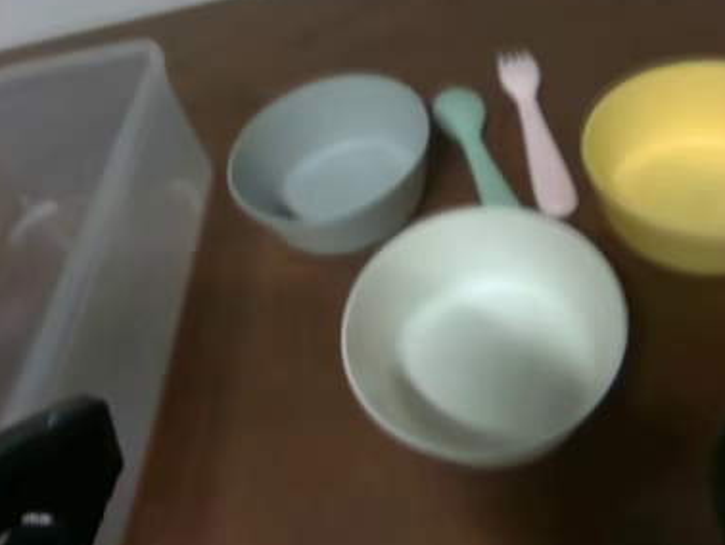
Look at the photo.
Q1. Should the hand be moved left or right to match up with the spoon at x=459, y=112?
Options: left | right
A1. right

Q2. The white bowl at x=484, y=321, left or right of the fingertips, and how much?
Options: left by 38 mm | right by 38 mm
A2. right by 38 mm

Q3. Which way to the pale plastic fork at x=553, y=187 from the tool tip, left or right?
Options: right | left
A3. right

Q4. Question for the scene: gripper goes 100 mm ahead in its facing direction — is the white bowl at x=484, y=321 still beyond it?
Options: Yes | No
A4. Yes

